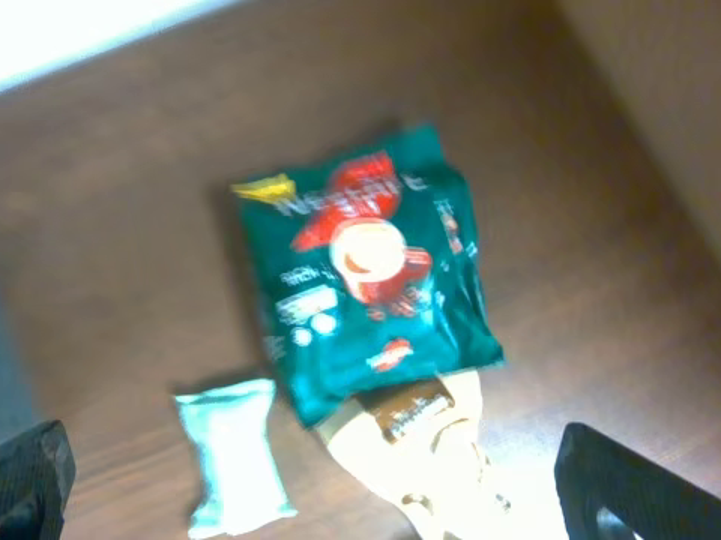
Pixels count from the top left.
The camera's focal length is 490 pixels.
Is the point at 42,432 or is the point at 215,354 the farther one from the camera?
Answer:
the point at 215,354
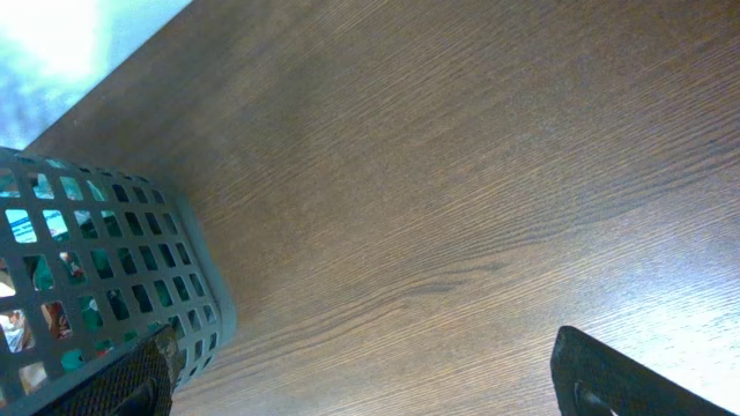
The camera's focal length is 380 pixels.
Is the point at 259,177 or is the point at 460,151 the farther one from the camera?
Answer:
the point at 259,177
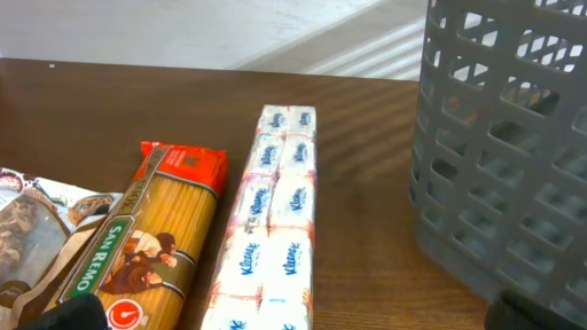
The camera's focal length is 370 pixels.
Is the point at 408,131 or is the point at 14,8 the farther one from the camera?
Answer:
the point at 14,8
